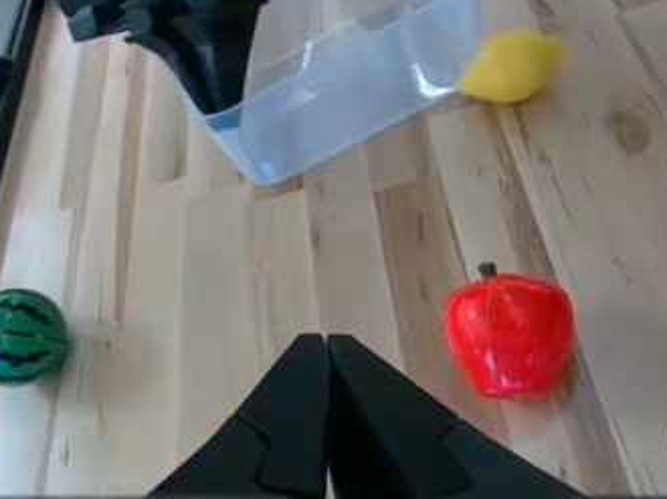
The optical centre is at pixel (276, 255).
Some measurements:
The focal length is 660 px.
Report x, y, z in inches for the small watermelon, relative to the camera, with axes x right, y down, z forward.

(-6.3, 1.9, 15.8)

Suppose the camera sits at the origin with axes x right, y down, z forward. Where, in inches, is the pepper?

(4.1, 1.1, 11.7)

